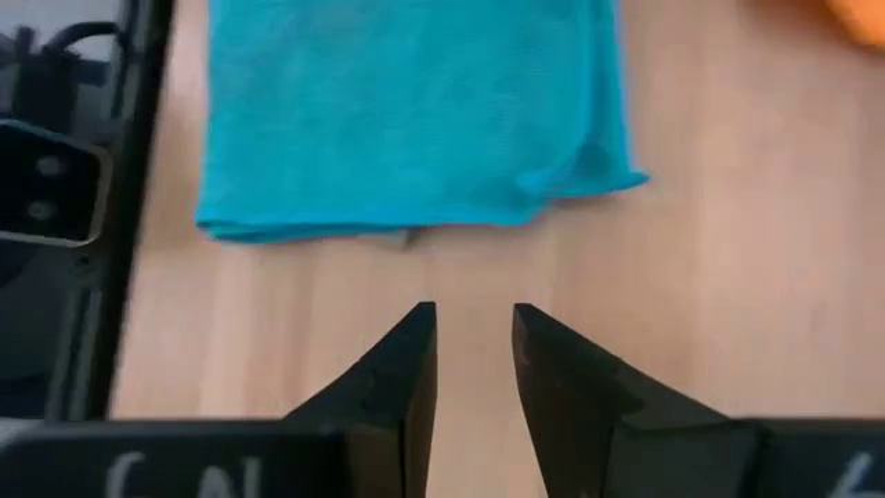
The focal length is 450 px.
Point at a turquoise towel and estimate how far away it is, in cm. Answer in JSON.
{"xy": [412, 112], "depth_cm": 17.1}
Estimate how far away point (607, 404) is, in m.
0.063
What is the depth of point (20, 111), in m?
0.174
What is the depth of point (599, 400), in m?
0.064
